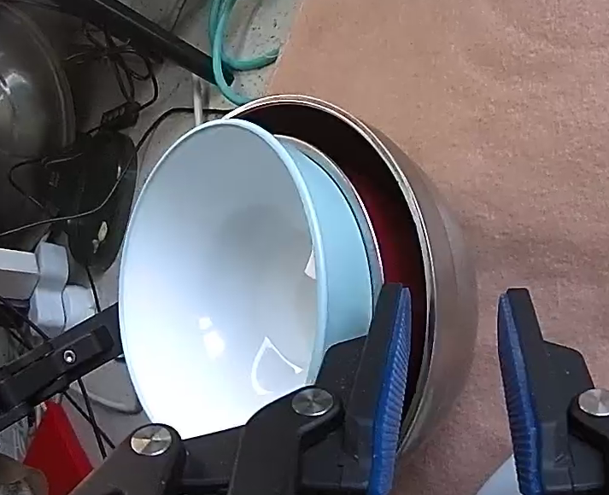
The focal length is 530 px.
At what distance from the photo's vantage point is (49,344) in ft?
0.641

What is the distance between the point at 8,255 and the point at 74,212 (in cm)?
8.8

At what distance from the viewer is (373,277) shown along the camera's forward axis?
0.138 m

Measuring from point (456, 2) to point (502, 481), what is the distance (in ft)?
0.652

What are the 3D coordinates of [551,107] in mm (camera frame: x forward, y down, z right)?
(178, -52, 92)

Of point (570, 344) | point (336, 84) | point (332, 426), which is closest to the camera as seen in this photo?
point (332, 426)

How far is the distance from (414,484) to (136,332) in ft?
0.420

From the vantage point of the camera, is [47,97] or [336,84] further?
[47,97]

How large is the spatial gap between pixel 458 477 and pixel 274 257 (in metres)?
0.114

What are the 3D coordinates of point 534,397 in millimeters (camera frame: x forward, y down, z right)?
(80, 26, 37)

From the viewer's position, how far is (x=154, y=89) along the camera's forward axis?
0.451 metres

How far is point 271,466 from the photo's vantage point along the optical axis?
7.1 cm

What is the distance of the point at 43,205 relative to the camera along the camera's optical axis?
52.0 cm

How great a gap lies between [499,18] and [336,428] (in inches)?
7.36

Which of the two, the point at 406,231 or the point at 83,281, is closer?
the point at 406,231

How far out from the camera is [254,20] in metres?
0.372

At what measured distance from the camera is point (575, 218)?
0.553 ft

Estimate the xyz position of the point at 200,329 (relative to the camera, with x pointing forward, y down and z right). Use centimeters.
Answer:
(20.2, 3.2, -4.1)

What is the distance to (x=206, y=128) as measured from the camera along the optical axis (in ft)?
0.564

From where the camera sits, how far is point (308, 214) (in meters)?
0.131

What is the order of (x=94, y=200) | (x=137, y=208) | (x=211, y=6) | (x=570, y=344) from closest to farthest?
1. (x=570, y=344)
2. (x=137, y=208)
3. (x=211, y=6)
4. (x=94, y=200)

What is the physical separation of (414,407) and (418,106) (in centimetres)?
13.6

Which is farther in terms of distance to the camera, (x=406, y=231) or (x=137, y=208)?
(x=137, y=208)
